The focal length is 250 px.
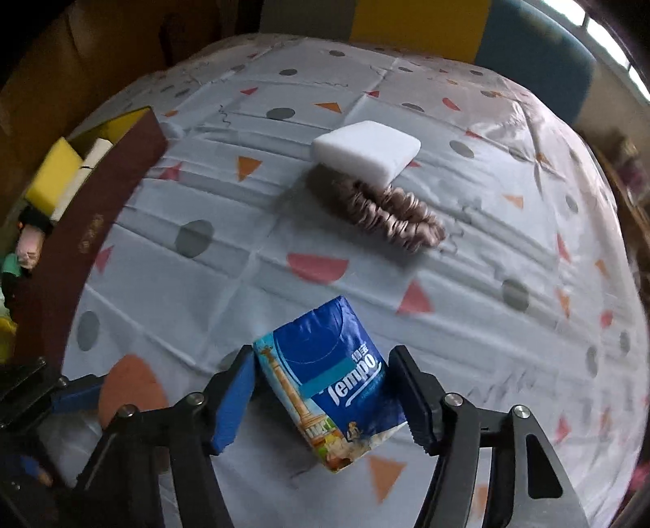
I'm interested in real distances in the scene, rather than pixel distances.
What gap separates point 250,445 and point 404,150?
0.216 meters

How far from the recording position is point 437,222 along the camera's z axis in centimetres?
15.2

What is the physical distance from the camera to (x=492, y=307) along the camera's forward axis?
0.483ft

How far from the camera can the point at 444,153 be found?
208 millimetres

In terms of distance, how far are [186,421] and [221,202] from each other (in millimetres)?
153

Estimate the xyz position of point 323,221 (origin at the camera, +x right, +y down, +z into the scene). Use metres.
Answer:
(0.000, -0.042, 0.166)

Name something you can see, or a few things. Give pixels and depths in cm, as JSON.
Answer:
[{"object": "blue tissue pack", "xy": [329, 378], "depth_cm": 10.4}, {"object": "scrunchie", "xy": [390, 215], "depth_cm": 15.5}, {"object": "white sponge", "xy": [366, 148], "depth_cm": 14.5}]

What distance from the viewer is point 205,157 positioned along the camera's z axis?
189 mm

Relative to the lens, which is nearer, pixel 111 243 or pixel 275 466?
pixel 275 466

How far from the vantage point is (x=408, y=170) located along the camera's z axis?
192 millimetres

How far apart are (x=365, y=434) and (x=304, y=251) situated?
111mm

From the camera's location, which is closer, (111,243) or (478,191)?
(111,243)

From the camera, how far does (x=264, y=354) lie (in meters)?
0.108

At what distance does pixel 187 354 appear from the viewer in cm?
12.7

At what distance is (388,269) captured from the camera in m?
0.155

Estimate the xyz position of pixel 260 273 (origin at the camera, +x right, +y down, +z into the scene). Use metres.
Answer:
(-0.038, -0.006, 0.149)

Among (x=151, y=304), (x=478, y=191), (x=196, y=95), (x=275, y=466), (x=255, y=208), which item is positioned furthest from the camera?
(x=196, y=95)

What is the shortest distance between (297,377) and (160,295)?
0.351 feet
